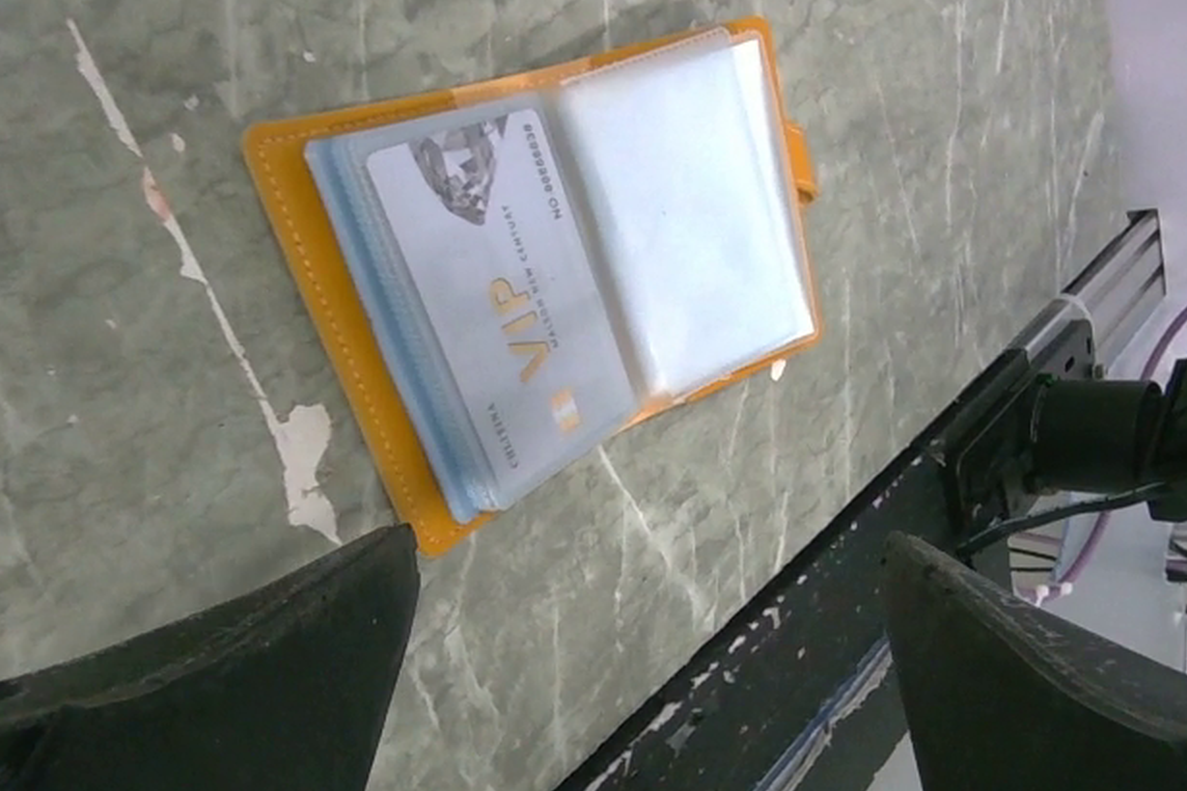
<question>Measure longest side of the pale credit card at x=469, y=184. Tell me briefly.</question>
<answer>About 3.5 inches, I think.</answer>
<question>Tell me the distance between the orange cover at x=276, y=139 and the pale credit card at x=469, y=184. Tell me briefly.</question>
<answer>They're about 1.7 inches apart.</answer>
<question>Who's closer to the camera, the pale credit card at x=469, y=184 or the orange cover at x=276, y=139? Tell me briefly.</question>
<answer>The orange cover, by the look of it.</answer>
